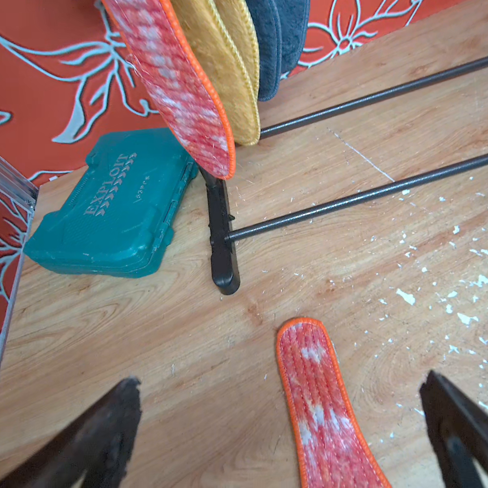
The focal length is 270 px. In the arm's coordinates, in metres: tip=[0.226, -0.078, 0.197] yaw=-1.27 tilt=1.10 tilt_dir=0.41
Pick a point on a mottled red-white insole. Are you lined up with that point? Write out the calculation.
Mottled red-white insole: pixel (337, 461)
Going straight down, the gripper lands at: (314, 422)
Error right in the image ~ 0.016 m
Error up in the image ~ -0.026 m
Image right, in the arm's axes = (cos(yaw), sin(yaw)) = (cos(-1.27), sin(-1.27)) = (0.296, -0.955)
Image up, in the arm's axes = (-sin(yaw), cos(yaw)) = (0.955, 0.296)
Move = error right * image right + error up * image up = 0.016 * (0.296, -0.955) + (-0.026) * (0.955, 0.296) = (-0.020, -0.023) m
Target = tip + move = (0.226, -0.078) + (-0.020, -0.023) = (0.206, -0.101) m
Distance to move = sqrt((-0.020)**2 + (-0.023)**2) = 0.030 m
Lined up (within 0.02 m)? 0.030 >= 0.02, so no
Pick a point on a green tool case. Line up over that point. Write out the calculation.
Green tool case: pixel (110, 232)
Going straight down, the gripper lands at: (314, 422)
Error right in the image ~ -0.236 m
Error up in the image ~ 0.194 m
Image right, in the arm's axes = (cos(yaw), sin(yaw)) = (cos(-1.27), sin(-1.27)) = (0.296, -0.955)
Image up, in the arm's axes = (-sin(yaw), cos(yaw)) = (0.955, 0.296)
Move = error right * image right + error up * image up = -0.236 * (0.296, -0.955) + 0.194 * (0.955, 0.296) = (0.115, 0.283) m
Target = tip + move = (0.226, -0.078) + (0.115, 0.283) = (0.341, 0.205) m
Distance to move = sqrt(0.115**2 + 0.283**2) = 0.305 m
Lined up already (within 0.02 m)? 0.305 >= 0.02, so no
